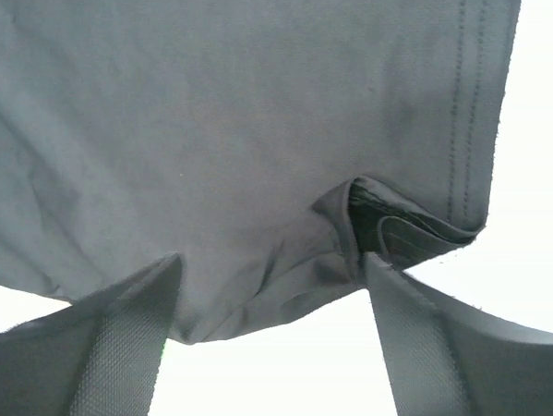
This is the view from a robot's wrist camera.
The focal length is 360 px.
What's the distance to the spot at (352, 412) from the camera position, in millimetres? roughly 202 mm
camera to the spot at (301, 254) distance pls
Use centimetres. roughly 18.4 cm
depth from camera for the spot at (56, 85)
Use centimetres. roughly 20.8 cm
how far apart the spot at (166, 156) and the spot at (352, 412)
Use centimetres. roughly 17.6 cm
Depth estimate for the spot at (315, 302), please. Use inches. roughly 7.4 in
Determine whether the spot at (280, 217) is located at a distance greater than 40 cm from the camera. no
